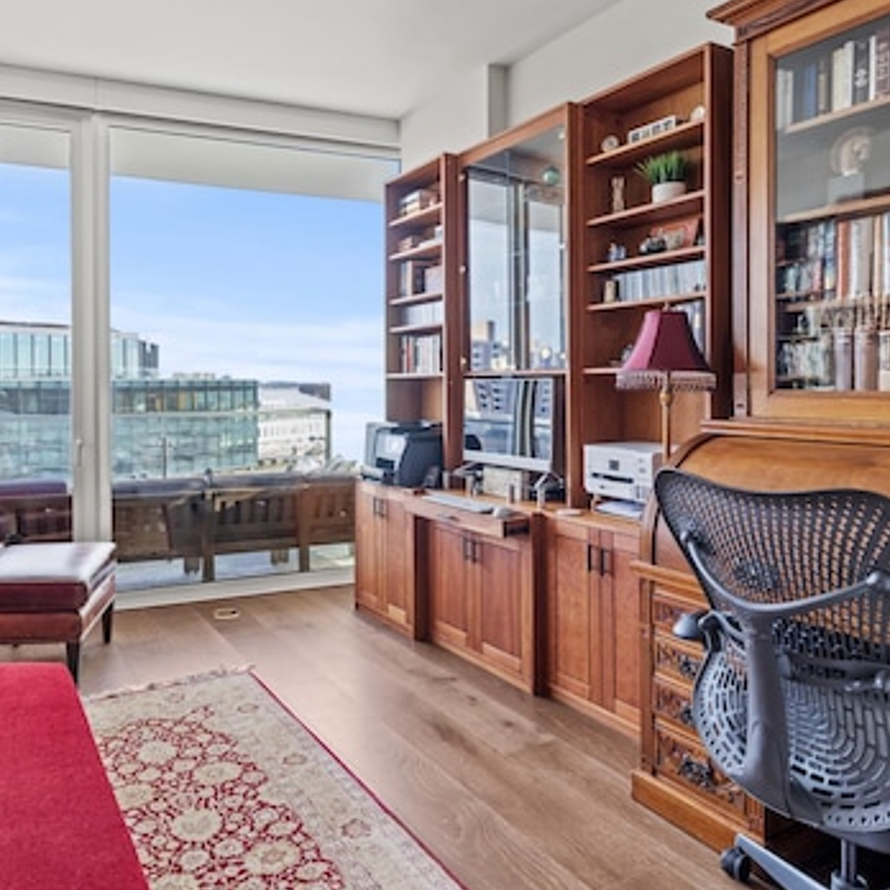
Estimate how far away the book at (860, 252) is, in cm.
210.9
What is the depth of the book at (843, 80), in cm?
213.5
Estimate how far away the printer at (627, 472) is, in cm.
301.4
